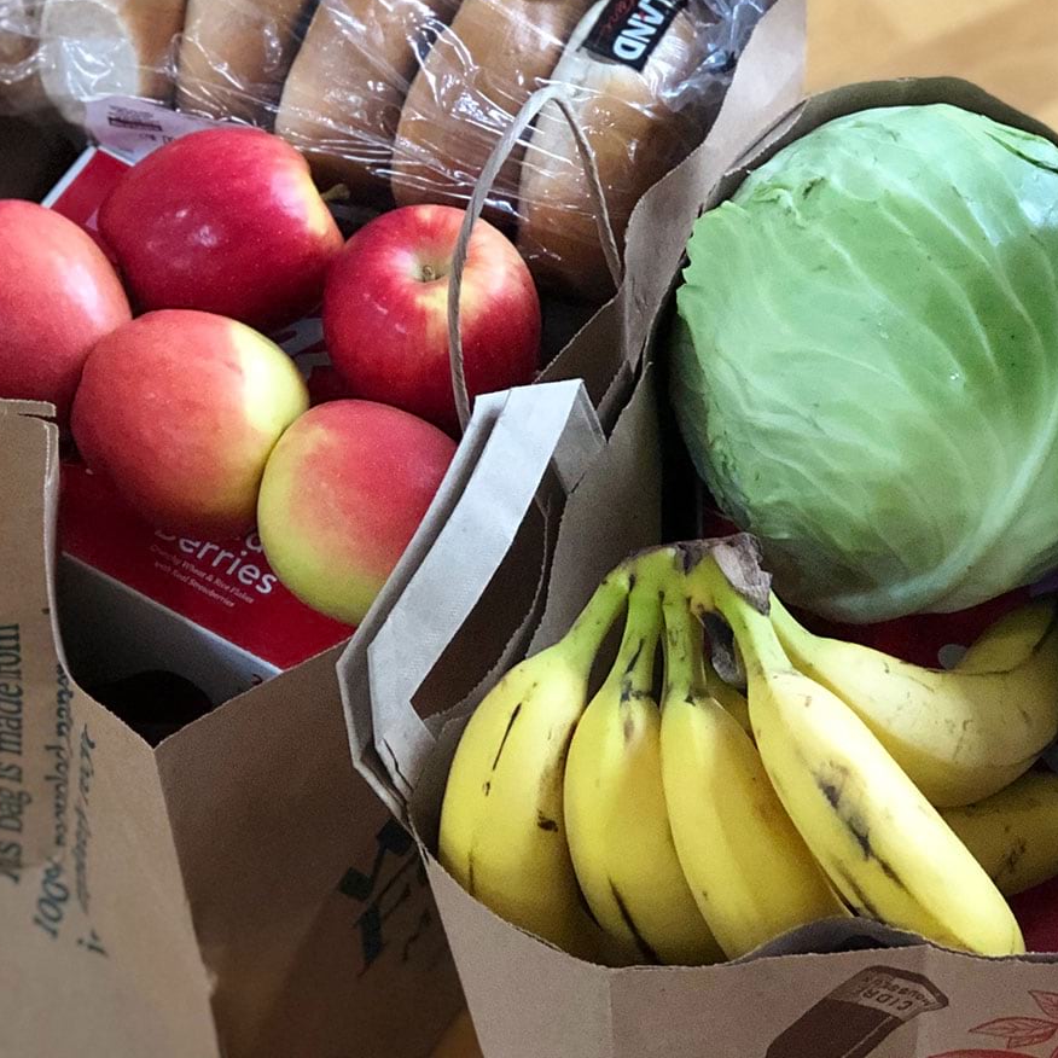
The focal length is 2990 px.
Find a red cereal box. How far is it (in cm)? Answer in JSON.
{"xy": [185, 559], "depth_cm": 110.2}
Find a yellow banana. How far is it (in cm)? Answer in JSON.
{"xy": [849, 780], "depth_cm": 87.9}
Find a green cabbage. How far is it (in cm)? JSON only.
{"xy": [905, 358], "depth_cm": 97.9}
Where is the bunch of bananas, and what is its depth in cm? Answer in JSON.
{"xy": [761, 775], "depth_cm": 91.2}
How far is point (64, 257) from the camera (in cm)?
110.9
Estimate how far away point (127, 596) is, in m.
1.074
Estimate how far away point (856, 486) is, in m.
0.992
